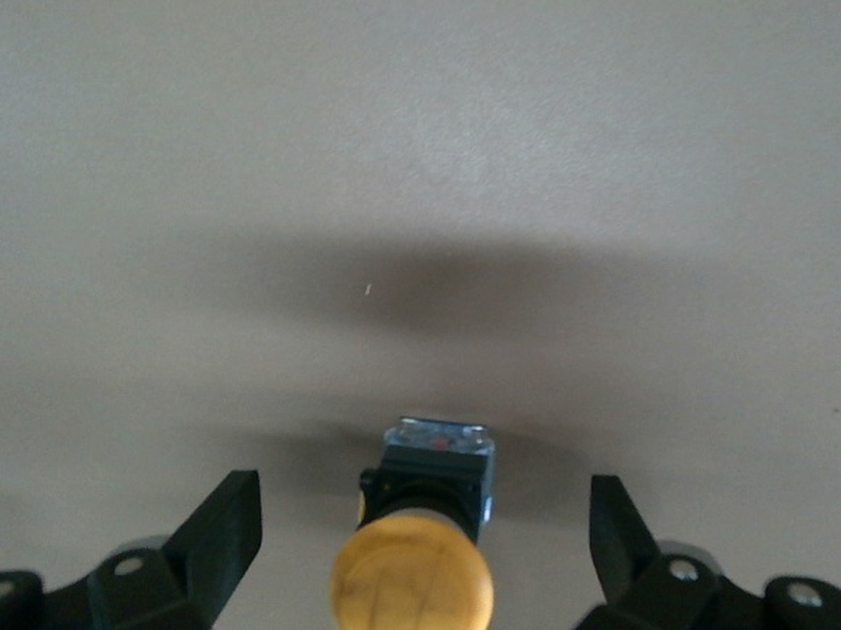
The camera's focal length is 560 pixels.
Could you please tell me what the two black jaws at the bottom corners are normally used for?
They are normally used for gripping and holding objects.

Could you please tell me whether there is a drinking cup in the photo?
No, there isn't.

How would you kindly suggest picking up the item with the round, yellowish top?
Gently, by the sides of its body.

